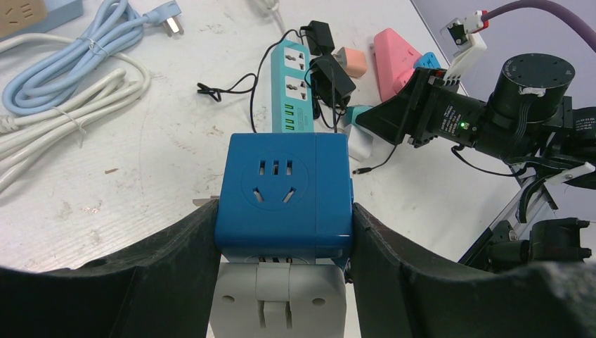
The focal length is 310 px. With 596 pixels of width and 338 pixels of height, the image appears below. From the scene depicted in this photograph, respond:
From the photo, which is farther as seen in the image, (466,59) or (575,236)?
(575,236)

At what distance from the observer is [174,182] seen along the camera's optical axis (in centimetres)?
34.3

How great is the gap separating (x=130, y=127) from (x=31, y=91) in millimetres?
88

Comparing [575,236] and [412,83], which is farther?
[575,236]

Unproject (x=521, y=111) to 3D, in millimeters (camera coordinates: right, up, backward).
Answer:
(219, 59, -293)

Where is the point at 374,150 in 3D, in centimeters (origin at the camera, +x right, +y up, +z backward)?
(13.0, 3.7, -50.4)

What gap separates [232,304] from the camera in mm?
131

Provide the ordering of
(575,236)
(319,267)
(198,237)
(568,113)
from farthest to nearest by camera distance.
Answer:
(575,236) > (568,113) > (319,267) > (198,237)

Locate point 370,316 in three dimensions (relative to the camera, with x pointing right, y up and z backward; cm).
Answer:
(2.5, -4.7, -10.0)

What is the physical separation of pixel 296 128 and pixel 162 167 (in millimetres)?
172

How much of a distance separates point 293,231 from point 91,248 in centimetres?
26.0

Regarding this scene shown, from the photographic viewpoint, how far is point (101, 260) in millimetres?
79

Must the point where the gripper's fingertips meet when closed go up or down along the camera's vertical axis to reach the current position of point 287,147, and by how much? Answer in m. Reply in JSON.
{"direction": "up", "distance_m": 0.029}

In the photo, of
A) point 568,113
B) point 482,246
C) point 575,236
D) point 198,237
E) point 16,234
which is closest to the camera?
point 198,237

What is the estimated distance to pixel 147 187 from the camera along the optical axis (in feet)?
1.08

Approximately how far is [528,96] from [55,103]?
445 mm

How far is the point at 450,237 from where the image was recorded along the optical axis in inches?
20.66

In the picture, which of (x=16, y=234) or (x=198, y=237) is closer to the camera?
(x=198, y=237)

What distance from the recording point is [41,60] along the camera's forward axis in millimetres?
300

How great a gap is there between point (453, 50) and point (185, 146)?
1.100 feet

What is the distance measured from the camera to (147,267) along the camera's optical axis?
0.241 feet

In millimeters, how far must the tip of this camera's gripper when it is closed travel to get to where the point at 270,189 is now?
20

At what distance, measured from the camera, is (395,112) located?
0.40m

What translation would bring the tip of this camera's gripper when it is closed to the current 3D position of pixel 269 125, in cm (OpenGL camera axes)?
(-3.2, 8.2, -27.5)

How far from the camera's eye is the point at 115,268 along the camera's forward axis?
0.224 ft

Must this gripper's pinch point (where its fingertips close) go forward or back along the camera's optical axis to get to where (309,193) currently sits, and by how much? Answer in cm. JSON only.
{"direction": "back", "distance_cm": 1.8}

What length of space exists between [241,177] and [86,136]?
0.877 ft
